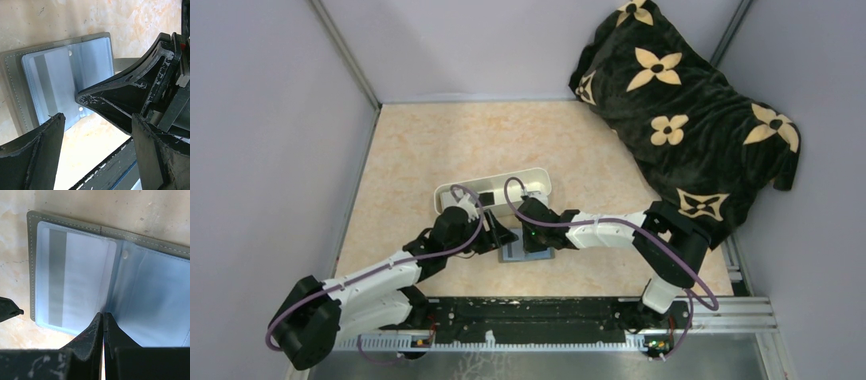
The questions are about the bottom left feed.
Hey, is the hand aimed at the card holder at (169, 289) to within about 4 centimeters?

no

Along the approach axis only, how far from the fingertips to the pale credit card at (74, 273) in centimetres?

2.2

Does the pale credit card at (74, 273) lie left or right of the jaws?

left

